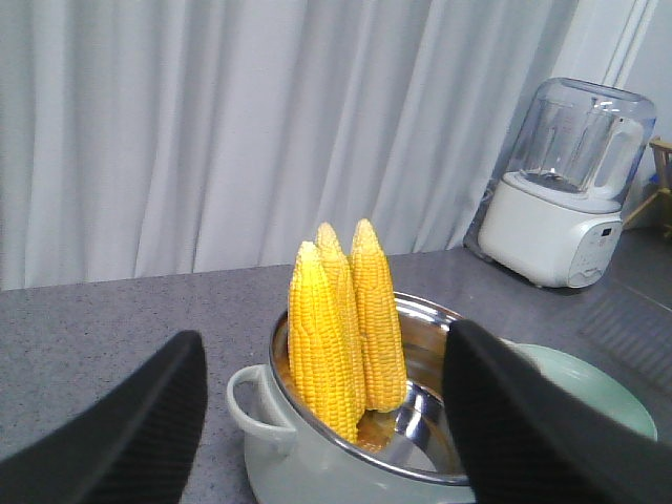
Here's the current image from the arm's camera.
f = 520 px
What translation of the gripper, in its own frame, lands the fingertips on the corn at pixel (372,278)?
Move the gripper 2.0 inches to the right, 5.9 inches down and 13.3 inches forward.
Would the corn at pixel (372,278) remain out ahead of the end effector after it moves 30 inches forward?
Nope
